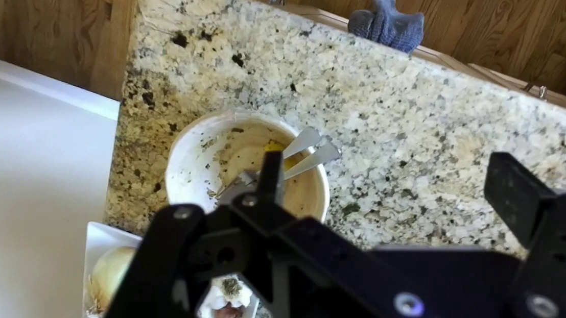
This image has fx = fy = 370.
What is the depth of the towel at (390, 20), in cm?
57.1
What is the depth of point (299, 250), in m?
0.086
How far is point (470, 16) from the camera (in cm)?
125.9
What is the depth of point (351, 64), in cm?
44.9
